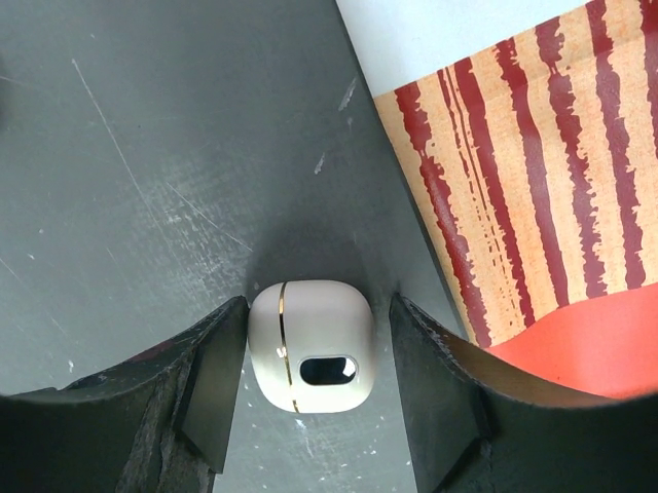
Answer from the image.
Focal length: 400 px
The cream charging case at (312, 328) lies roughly 0.017 m from the fingertips.
